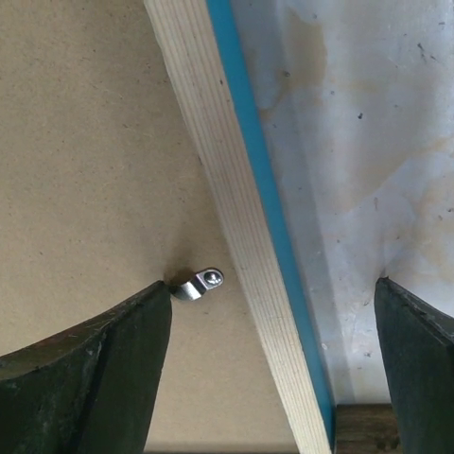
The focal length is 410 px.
With respect to the fingers, the small metal clip is located on the left.
